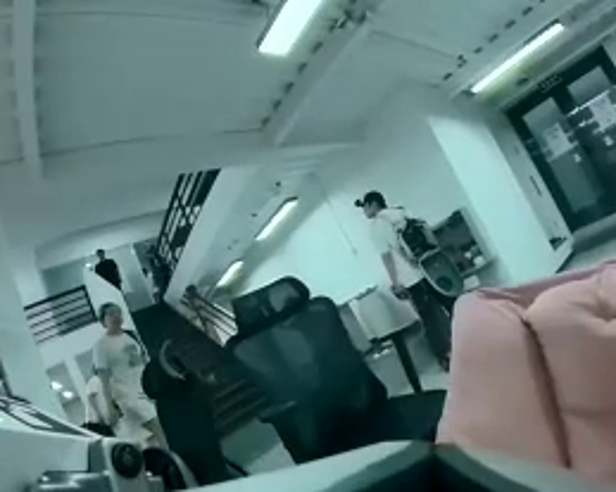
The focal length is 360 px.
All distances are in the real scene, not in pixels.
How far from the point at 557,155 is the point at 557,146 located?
14.2cm

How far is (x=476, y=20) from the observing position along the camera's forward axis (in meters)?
3.053

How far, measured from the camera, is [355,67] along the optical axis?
328.9 cm

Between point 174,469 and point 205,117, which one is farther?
point 205,117

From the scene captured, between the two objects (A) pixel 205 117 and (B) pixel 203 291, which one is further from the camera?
(B) pixel 203 291

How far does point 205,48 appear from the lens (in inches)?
97.02

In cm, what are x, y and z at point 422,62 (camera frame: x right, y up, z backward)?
(112.2, 201.9, -355.9)

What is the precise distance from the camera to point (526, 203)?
3.955 meters

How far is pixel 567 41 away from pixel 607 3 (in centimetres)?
81.7

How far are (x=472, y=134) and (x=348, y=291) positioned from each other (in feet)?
8.801

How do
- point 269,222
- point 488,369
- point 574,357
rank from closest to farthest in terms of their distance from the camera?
point 574,357
point 488,369
point 269,222

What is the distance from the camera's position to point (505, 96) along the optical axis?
14.897 feet

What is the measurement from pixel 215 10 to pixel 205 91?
0.788 m

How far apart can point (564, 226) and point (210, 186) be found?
505.9cm

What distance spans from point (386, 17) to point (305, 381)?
2856 millimetres

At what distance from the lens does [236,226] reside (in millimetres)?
5480

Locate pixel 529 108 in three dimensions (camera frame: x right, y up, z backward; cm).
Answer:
(309.0, 213.3, -441.0)

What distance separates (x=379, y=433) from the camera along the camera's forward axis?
50.29 inches

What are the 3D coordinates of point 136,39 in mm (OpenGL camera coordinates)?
(-1124, 1257, -2151)

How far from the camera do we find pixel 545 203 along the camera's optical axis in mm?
4297

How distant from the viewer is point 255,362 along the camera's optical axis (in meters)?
1.476

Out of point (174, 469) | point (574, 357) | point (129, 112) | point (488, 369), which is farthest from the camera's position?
point (129, 112)

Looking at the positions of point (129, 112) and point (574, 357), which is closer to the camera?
point (574, 357)
